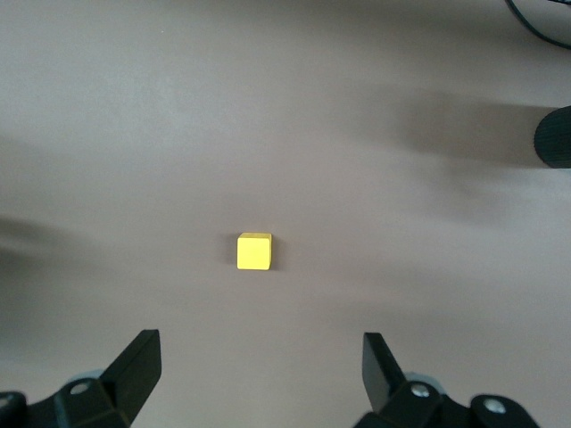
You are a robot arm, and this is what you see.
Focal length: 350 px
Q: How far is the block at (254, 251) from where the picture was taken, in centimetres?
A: I'd estimate 53.1 centimetres.
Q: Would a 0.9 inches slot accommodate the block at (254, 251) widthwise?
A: No
